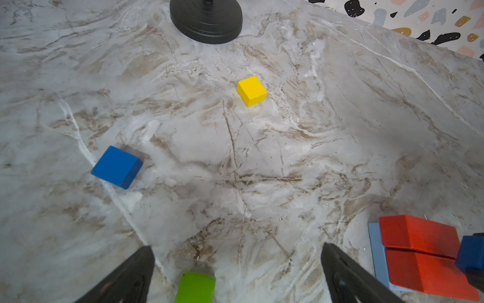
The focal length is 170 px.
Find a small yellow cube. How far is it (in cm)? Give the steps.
Pixel: (252, 91)
Edges: (241, 97), (261, 84)
Apparent size = sqrt((261 - 241)**2 + (97 - 84)**2) = 24 px
Actual size ~ 3.2 cm
Distance from the camera = focal length * actual size / apparent size = 170 * 3.2 / 24 = 22.7 cm
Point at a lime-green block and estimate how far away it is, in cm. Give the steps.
Pixel: (195, 287)
Edges: (178, 286), (214, 291)
Apparent size = sqrt((214 - 178)**2 + (291 - 286)**2) = 36 px
Actual size ~ 3.0 cm
Distance from the camera = focal length * actual size / apparent size = 170 * 3.0 / 36 = 14.2 cm
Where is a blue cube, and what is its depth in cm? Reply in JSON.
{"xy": [116, 166], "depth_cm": 16.1}
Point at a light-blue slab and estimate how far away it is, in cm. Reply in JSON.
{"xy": [375, 249], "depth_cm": 19.2}
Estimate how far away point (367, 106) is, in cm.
28.1
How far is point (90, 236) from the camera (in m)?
0.15
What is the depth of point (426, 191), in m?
0.24
